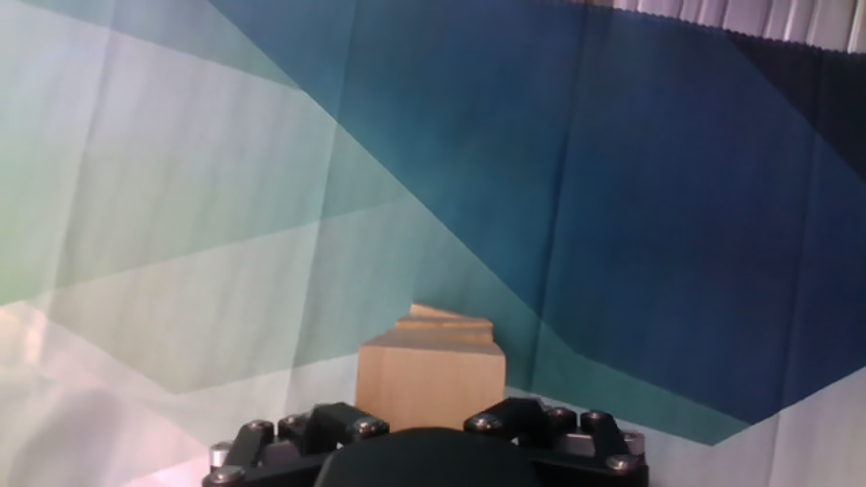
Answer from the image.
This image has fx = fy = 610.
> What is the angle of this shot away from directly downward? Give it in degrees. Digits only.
4
